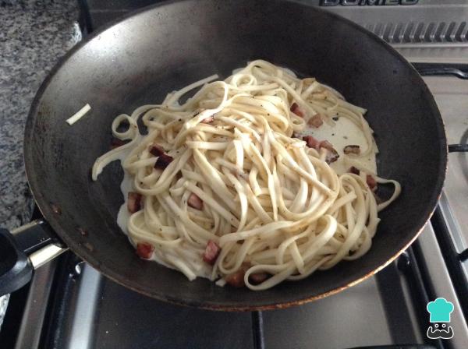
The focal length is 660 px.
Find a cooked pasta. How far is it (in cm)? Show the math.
Pixel: (246, 179)
Edges: (92, 170), (398, 191)
Span in pixels = sqrt((398 - 92)^2 + (191 - 170)^2) = 307 px
Physical span: about 20.5 cm
Depth = focal length * physical span / span in pixels = 660 * 20.5 / 307 = 44.1 cm
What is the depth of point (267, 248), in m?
0.423
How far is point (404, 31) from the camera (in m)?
0.522
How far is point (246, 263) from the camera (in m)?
0.417
